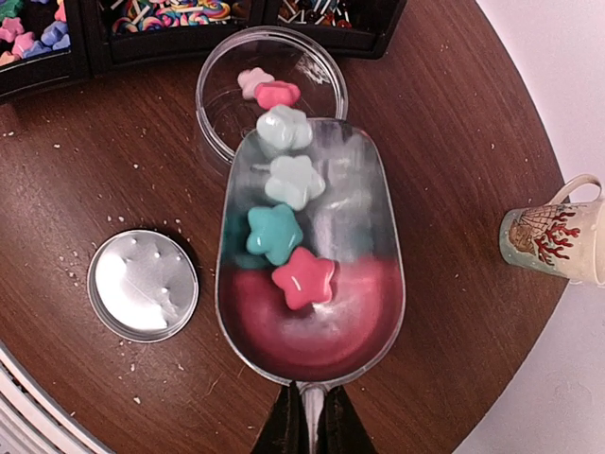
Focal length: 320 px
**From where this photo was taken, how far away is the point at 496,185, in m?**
0.358 meters

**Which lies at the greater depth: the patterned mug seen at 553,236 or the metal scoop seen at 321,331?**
The patterned mug

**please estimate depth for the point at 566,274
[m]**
0.273 meters

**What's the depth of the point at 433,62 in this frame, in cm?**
32.0 centimeters

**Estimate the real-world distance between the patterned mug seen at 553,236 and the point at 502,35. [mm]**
328 millimeters

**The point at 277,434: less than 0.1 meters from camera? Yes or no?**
Yes

